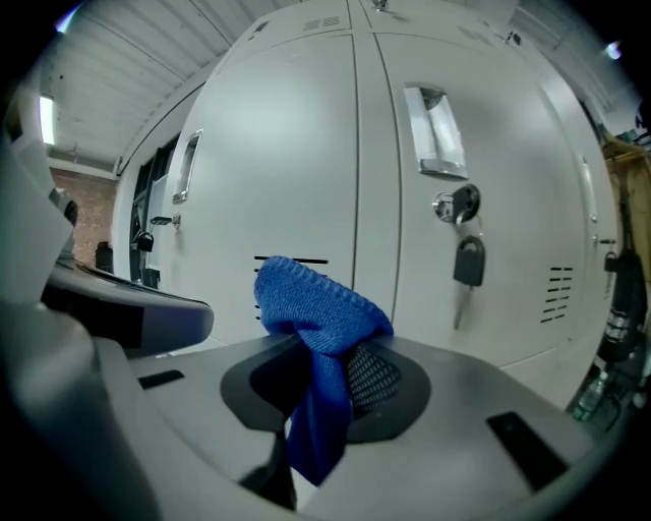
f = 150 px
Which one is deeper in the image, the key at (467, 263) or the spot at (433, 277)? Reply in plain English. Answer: Of the spot at (433, 277) and the key at (467, 263), the more remote from the camera is the spot at (433, 277).
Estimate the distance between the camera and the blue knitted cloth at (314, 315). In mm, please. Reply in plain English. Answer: The z-distance from the camera to the blue knitted cloth at (314, 315) is 79mm.
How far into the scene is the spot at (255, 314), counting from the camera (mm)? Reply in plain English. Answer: The distance between the camera and the spot at (255, 314) comes out to 128mm.
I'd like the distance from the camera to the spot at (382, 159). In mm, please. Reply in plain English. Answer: The spot at (382, 159) lies at roughly 99mm from the camera.
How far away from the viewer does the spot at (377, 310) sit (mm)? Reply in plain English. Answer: From the lens, the spot at (377, 310) is about 85mm away.
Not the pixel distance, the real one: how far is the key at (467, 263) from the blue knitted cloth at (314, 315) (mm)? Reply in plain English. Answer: The estimated distance from the blue knitted cloth at (314, 315) to the key at (467, 263) is 90mm.
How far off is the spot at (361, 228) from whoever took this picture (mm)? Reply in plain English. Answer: The camera is separated from the spot at (361, 228) by 105mm.
